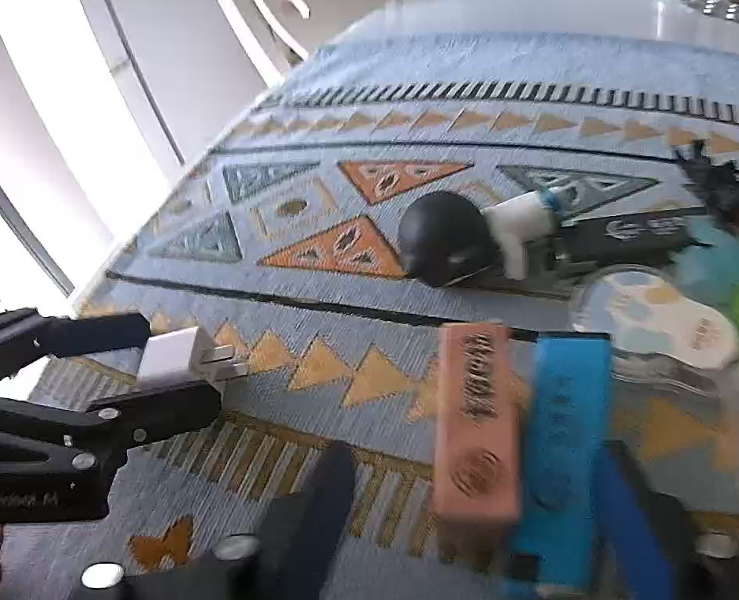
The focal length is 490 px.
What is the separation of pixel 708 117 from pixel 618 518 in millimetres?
272

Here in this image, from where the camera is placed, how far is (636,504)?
77mm

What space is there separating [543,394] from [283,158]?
0.817 feet

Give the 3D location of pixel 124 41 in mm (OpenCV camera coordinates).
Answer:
(-528, -520, 803)

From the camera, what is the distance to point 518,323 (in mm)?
178

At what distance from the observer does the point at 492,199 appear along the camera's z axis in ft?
0.753

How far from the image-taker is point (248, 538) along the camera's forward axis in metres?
0.079

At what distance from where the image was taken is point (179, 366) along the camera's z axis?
0.585 feet

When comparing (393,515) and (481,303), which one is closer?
(393,515)

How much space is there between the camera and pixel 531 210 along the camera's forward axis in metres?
0.180

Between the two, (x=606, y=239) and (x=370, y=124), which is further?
(x=370, y=124)

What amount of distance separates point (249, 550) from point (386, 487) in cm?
8.2

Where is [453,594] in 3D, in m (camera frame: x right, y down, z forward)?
(0.021, 0.085, 0.121)

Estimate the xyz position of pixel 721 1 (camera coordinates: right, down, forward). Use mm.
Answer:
(388, -371, 382)

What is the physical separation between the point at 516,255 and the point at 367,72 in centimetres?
27.9

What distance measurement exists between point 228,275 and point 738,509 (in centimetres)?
24.7

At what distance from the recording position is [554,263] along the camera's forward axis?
0.186m

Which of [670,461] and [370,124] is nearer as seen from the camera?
[670,461]

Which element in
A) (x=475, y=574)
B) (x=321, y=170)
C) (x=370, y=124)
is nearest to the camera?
(x=475, y=574)

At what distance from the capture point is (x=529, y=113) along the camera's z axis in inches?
10.88

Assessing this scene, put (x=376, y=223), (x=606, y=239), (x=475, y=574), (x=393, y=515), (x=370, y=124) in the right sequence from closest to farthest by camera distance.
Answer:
(x=475, y=574)
(x=393, y=515)
(x=606, y=239)
(x=376, y=223)
(x=370, y=124)

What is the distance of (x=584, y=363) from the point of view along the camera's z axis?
13.2 centimetres

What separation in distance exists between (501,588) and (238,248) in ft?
0.697
